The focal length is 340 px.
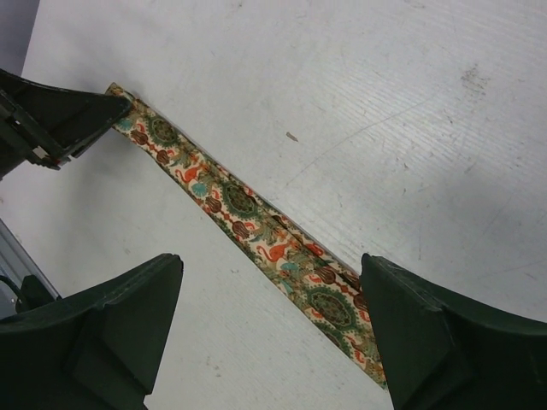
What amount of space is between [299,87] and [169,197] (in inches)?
6.65

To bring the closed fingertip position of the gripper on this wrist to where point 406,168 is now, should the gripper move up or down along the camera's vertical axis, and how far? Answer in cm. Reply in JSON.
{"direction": "up", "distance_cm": 4.3}

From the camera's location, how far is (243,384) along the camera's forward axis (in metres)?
0.314

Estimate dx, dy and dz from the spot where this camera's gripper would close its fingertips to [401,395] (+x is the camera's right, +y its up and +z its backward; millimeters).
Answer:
(43, -40, 47)

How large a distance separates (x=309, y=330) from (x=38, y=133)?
278mm

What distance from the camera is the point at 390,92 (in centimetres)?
23.5

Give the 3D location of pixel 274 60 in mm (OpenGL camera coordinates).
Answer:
(2, 117, -274)

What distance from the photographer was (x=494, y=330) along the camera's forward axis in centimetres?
6.0

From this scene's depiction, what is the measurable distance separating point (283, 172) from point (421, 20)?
0.143 meters

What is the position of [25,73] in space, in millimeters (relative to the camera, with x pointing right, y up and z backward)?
(-331, 176, -446)

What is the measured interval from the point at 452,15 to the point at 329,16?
0.084 meters

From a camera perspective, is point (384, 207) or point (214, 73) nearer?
point (384, 207)

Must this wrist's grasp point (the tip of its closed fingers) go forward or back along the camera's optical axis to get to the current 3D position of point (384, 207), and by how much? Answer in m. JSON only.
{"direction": "forward", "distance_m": 0.094}

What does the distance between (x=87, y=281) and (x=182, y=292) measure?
0.156 metres

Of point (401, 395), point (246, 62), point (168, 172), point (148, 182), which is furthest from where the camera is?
point (148, 182)

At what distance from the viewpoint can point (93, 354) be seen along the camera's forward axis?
7.6cm

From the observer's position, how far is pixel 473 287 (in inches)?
8.66

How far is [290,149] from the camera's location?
0.274 metres

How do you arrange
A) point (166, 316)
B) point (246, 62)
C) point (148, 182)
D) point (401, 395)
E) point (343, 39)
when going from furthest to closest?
point (148, 182)
point (246, 62)
point (343, 39)
point (166, 316)
point (401, 395)

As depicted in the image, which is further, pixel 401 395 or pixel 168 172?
pixel 168 172

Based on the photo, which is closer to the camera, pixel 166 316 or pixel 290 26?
pixel 166 316

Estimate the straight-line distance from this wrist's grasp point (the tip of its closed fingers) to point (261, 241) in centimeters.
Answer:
13.2

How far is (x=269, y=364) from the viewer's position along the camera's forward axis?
299mm

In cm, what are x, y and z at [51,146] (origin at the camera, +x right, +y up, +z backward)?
(-18.7, 4.9, -28.4)

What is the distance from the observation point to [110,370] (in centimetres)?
8.5

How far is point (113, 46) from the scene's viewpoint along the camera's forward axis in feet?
1.188

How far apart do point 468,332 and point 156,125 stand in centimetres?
32.2
